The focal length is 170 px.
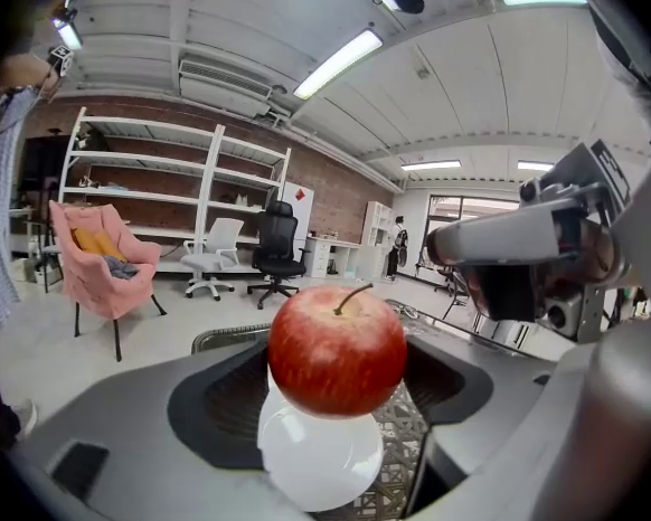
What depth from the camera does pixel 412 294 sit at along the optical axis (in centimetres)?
282.0

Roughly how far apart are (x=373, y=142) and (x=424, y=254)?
2.942m

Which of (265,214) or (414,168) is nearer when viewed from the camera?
(265,214)

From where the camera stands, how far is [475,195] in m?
3.020

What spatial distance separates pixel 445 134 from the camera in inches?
71.71

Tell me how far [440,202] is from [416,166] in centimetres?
182.7

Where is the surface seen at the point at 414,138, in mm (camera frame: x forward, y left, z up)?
(2179, -1426, 1972)

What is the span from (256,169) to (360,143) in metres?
1.966

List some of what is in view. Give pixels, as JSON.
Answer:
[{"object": "pink armchair", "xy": [94, 272]}, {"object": "apple", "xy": [337, 350]}, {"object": "plate", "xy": [321, 463]}]

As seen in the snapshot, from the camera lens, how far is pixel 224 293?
156.3cm

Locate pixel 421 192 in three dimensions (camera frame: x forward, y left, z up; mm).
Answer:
(3989, -2547, 1808)

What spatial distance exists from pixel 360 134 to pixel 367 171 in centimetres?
90.0

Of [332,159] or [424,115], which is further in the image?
[332,159]

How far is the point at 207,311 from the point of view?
1196 mm

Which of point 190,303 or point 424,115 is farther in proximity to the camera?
point 424,115

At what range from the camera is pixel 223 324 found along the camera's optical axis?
110.3 cm

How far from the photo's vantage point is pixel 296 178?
266.4 centimetres

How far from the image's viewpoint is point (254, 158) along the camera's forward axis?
2.058 metres
